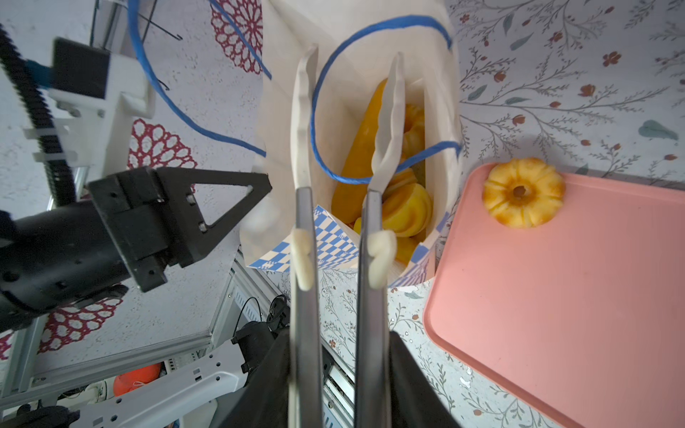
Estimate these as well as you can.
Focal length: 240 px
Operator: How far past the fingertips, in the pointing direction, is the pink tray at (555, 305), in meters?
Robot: Roughly 0.149 m
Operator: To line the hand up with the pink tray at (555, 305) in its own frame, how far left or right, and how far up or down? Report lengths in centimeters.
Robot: Right 26.8 cm and down 14.6 cm
